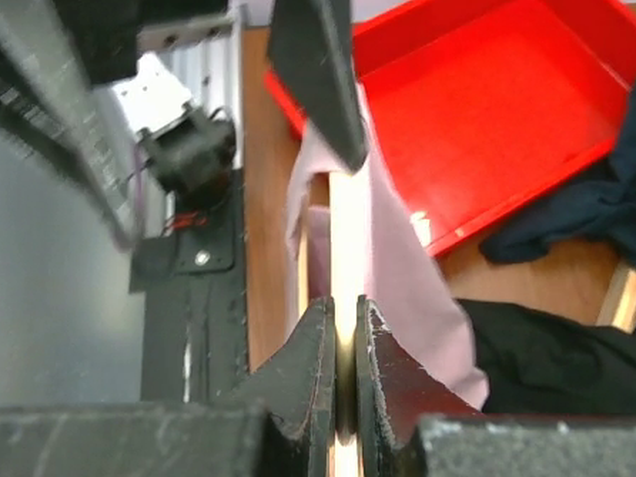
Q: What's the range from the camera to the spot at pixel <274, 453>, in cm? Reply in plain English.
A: The distance from the camera to the spot at pixel <274, 453> is 4.3cm.
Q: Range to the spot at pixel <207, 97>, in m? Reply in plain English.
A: The spot at pixel <207, 97> is at a depth of 0.735m.
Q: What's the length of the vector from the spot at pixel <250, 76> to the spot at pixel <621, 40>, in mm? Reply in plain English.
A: Between the spot at pixel <250, 76> and the spot at pixel <621, 40>, the distance is 476mm.
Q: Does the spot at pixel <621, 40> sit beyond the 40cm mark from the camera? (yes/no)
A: Yes.
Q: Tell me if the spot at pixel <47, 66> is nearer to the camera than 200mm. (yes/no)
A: Yes.
